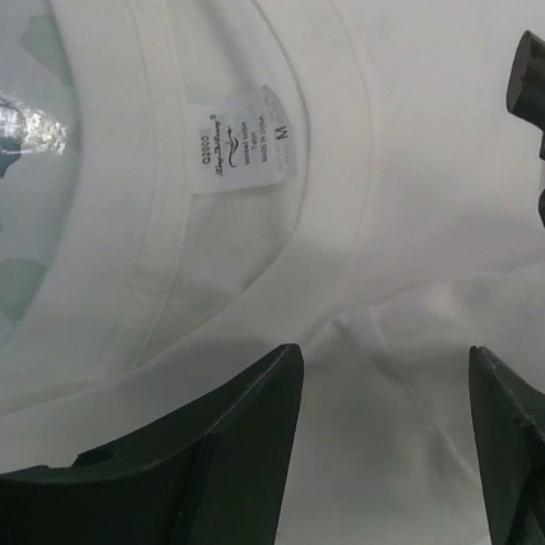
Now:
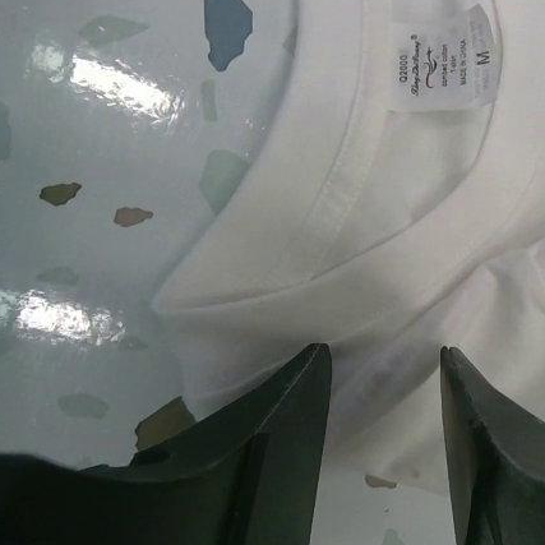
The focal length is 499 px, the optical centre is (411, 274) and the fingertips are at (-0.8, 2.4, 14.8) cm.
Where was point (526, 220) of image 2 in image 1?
[356, 282]
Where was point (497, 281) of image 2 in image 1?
[340, 337]
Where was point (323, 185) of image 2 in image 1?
[132, 279]
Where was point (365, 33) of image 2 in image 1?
[158, 120]
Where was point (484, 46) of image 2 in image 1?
[280, 122]
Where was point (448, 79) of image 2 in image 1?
[250, 157]
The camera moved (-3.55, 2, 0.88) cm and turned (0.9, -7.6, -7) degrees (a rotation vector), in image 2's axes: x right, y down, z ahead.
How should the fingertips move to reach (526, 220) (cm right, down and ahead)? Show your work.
Match in image 1: (356, 282)
Lens distortion: small
Without the rotation = (356, 282) rotated by (-0.9, 7.6, 7) degrees = (421, 287)
Parallax in x = 421 − 526 = -105 px
Pixels from centre = 421 − 411 = 10 px
Depth = (focal length × move right − pixels from centre × move ahead) / parallax = (499 × (-3.55) − 10 × 0.88) / (-105) = (-1771.45 − 8.8) / (-105) = -1780.25 / (-105) = 17.0 cm
Right of the camera = (x − centre x) × depth / focal length = (526 − 411) × 17.0 / 499 = 3.9 cm
Down from the camera = (y − centre y) × depth / focal length = (220 − 274) × 17.0 / 499 = -1.8 cm
Offset = (right, down, depth) − fingertips = (3.9, -1.8, 17.0) − (-0.8, 2.4, 14.8) = (4.7, -4.2, 2.2) cm
If I closed now, would that point be between the fingertips? no
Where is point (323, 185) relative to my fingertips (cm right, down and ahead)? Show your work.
Match in image 1: (132, 279)
Lens distortion: small
Without the rotation = (132, 279) rotated by (-0.9, 7.6, 7) degrees = (214, 258)
Parallax in x = 214 − 323 = -109 px
Pixels from centre = 214 − 411 = -197 px
Depth = (focal length × move right − pixels from centre × move ahead) / parallax = (499 × (-3.55) − (-197) × 0.88) / (-109) = (-1771.45 − (-173.36)) / (-109) = -1598.09 / (-109) = 14.7 cm
Right of the camera = (x − centre x) × depth / focal length = (323 − 411) × 14.7 / 499 = -2.6 cm
Down from the camera = (y − centre y) × depth / focal length = (185 − 274) × 14.7 / 499 = -2.6 cm
Offset = (right, down, depth) − fingertips = (-2.6, -2.6, 14.7) − (-0.8, 2.4, 14.8) = (-1.8, -5.0, -0.1) cm
If I closed now, would that point be between the fingertips? no
